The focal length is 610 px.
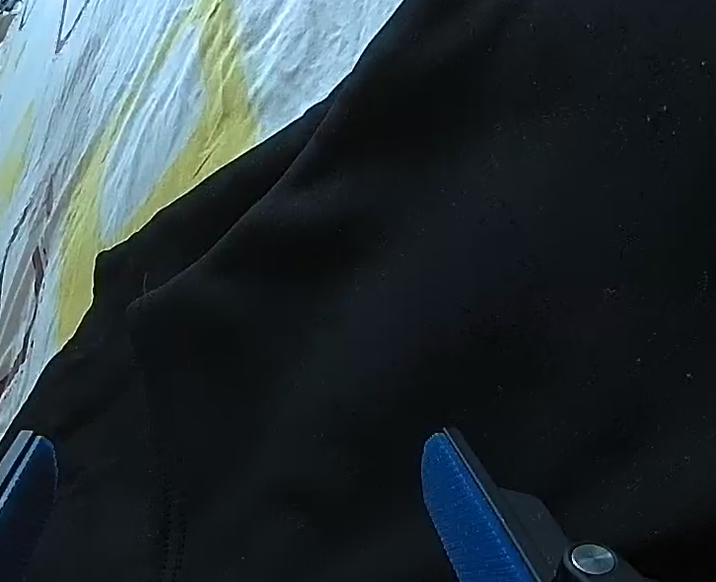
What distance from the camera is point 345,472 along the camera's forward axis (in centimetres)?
15.5

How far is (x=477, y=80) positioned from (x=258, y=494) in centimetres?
13.2

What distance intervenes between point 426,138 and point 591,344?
7.1 centimetres

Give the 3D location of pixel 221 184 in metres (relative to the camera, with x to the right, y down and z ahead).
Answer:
(-0.053, -0.042, 0.233)

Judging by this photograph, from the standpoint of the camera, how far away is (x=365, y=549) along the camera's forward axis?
0.141m

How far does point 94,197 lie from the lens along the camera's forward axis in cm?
40.6

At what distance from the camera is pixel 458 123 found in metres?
0.152

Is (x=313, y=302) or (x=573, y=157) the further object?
(x=313, y=302)

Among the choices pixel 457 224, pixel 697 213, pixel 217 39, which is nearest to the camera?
pixel 697 213

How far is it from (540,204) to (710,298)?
1.76 inches

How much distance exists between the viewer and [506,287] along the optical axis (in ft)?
0.440

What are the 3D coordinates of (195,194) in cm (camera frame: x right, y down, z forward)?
(-6.7, -4.1, 24.5)

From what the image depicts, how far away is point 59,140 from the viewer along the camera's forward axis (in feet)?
1.821

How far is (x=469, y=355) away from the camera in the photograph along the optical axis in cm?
13.8

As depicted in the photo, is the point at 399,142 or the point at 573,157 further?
the point at 399,142

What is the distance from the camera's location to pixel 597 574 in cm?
7.3

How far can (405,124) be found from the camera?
6.34 inches

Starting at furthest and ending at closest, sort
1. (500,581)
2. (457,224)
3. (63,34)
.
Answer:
1. (63,34)
2. (457,224)
3. (500,581)

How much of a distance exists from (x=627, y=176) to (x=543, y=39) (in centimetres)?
4.1

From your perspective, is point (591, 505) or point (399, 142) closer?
point (591, 505)

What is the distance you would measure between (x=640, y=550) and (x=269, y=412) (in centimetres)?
11.5

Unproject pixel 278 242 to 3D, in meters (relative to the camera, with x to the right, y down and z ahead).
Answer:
(-0.024, -0.015, 0.185)
